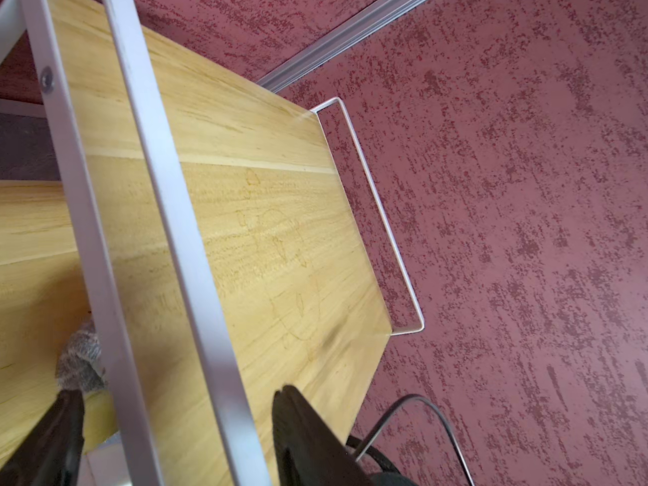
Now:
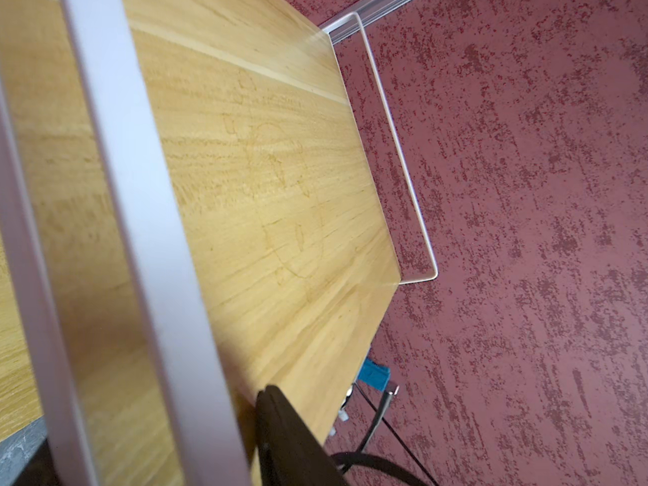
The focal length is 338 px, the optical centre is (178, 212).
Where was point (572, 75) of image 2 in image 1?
[518, 96]
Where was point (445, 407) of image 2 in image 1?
[434, 411]
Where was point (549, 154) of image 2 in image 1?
[505, 166]
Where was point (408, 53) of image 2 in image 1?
[374, 79]
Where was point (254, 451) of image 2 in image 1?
moved
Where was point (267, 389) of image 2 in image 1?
on the gripper
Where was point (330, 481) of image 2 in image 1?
on the gripper
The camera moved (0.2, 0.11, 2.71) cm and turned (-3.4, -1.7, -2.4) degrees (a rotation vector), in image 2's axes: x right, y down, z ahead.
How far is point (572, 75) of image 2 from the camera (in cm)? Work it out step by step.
Same point in image 1: (518, 96)
Lens distortion: small, but non-square pixels can throw off triangulation
Estimated depth ≈ 45.6 cm
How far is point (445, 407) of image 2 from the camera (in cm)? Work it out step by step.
Same point in image 1: (434, 411)
Lens distortion: small, but non-square pixels can throw off triangulation
Estimated depth ≈ 58.8 cm
